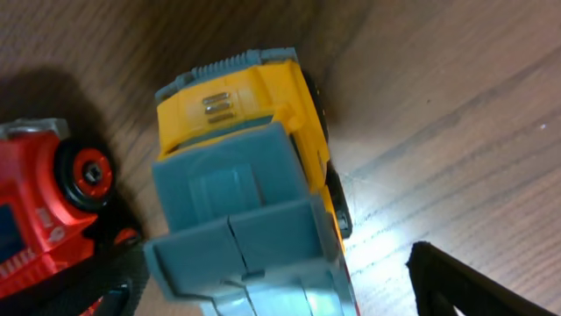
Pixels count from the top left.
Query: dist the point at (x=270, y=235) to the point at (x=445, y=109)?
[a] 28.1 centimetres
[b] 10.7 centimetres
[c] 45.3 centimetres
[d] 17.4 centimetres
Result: b
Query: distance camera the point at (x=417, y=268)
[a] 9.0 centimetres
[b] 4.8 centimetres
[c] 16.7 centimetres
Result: a
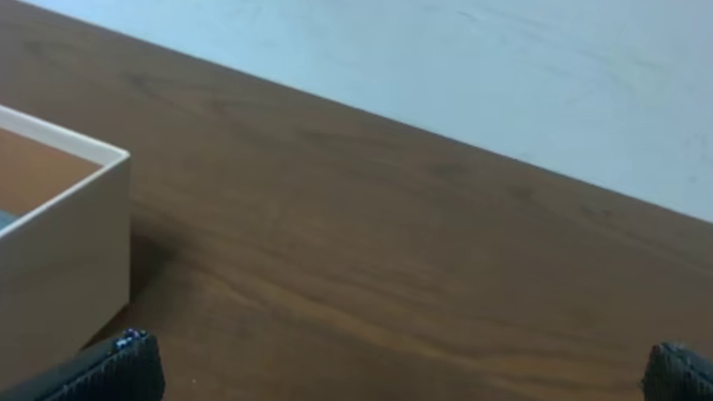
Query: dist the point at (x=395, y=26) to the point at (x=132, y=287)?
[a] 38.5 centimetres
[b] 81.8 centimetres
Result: a
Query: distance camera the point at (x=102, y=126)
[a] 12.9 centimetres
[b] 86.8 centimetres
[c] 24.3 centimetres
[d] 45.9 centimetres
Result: d
